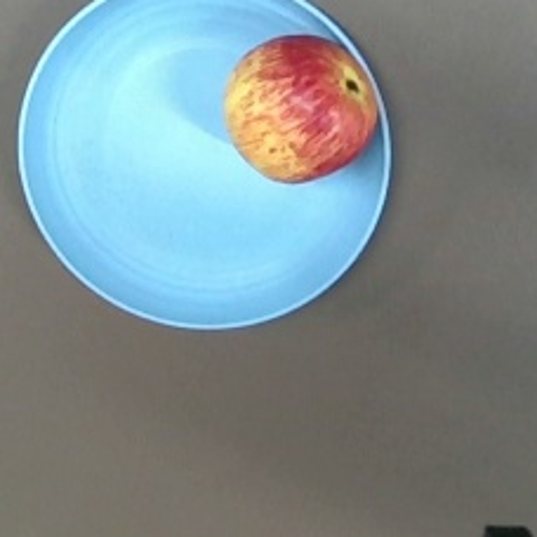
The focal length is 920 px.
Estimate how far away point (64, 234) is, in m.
0.514
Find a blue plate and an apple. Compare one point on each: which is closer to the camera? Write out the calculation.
Blue plate: at (140, 189), depth ≈ 51.5 cm
Apple: at (297, 100), depth ≈ 42.6 cm
Depths: 42.6 < 51.5
Answer: apple
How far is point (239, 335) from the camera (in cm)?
55.6
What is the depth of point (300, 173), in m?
0.445
